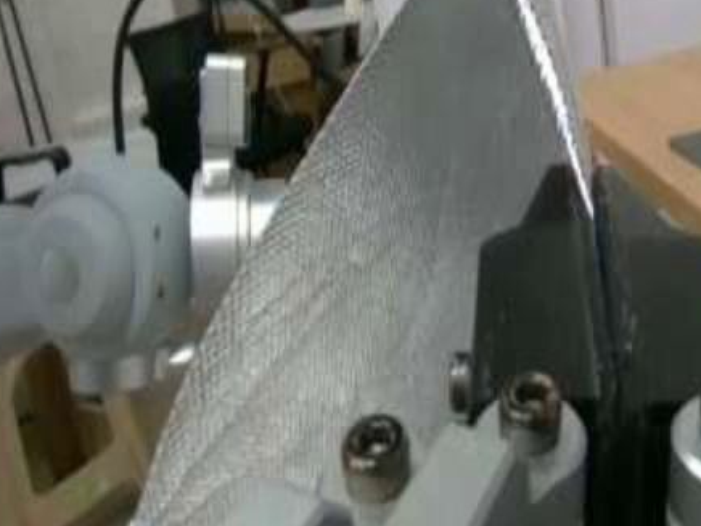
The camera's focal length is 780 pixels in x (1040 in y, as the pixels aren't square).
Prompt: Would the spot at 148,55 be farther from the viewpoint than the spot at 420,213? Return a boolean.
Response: True

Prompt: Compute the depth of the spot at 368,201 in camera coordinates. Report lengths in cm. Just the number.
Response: 17.8

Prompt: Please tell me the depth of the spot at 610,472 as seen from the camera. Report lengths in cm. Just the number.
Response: 9.5

